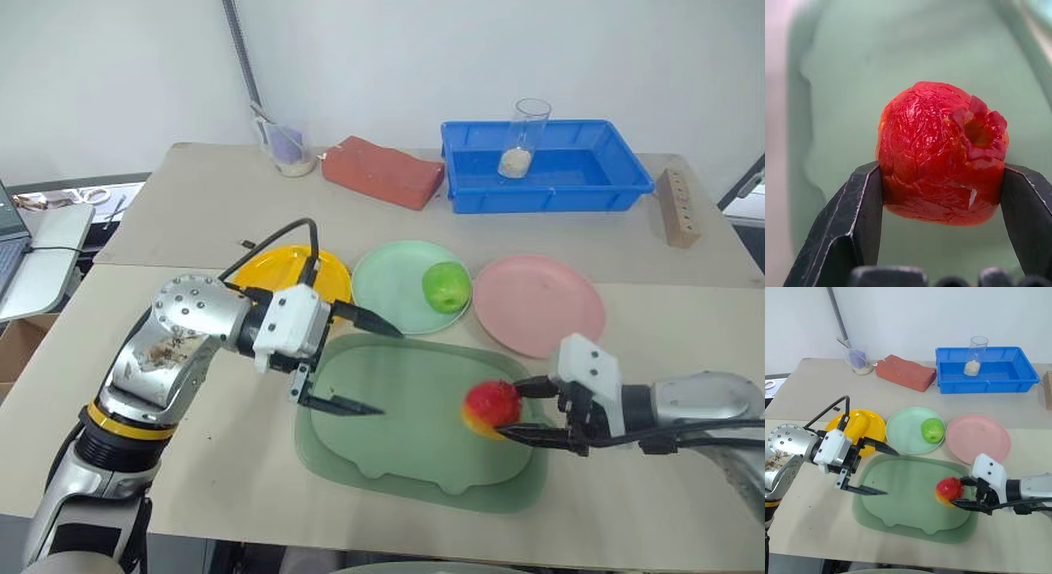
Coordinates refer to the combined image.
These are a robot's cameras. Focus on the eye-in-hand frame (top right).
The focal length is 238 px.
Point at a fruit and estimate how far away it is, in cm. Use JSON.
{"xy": [941, 153], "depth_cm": 7.7}
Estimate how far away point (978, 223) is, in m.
0.094
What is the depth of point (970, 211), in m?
0.087
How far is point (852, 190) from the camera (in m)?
0.071
